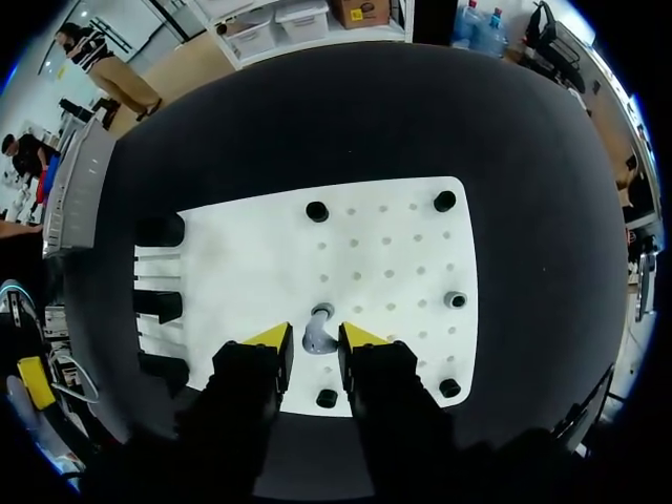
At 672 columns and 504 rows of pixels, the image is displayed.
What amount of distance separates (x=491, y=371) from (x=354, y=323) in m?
0.114

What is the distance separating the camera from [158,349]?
0.504 ft

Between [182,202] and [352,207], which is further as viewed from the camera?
[182,202]

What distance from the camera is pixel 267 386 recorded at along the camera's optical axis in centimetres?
6.2

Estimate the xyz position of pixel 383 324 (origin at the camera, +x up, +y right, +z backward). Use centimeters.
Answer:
(-4.8, 3.6, -12.4)

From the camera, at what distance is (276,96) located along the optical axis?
16.9 cm

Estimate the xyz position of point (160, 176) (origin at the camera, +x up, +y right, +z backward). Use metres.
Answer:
(0.075, -0.180, -0.188)

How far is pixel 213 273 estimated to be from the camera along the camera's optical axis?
0.149 metres

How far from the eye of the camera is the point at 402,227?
0.423ft

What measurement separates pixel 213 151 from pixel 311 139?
94mm

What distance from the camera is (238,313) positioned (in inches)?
5.58

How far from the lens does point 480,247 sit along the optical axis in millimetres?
121

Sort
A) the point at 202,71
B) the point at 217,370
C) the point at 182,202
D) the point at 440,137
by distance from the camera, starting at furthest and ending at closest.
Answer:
the point at 202,71 > the point at 182,202 > the point at 440,137 > the point at 217,370

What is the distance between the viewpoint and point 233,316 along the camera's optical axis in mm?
142

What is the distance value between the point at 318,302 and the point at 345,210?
0.059 meters

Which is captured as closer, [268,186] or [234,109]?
[268,186]

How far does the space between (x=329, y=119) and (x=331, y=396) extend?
197 mm

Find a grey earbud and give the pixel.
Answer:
(315, 331)
